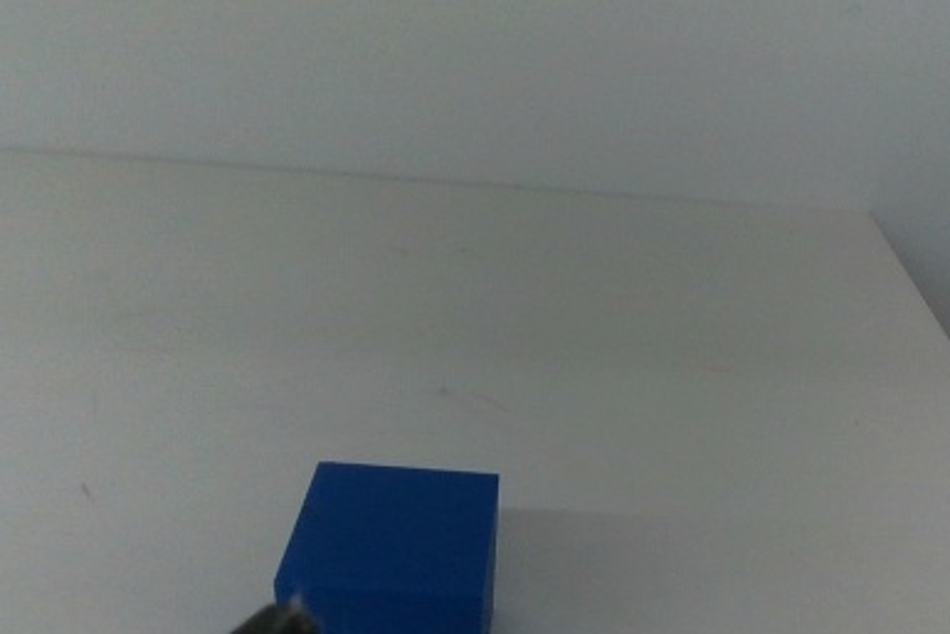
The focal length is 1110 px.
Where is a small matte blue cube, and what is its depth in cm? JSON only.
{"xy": [391, 556], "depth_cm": 27.8}
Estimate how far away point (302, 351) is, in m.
0.465
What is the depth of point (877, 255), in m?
0.618
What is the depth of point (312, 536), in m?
0.282
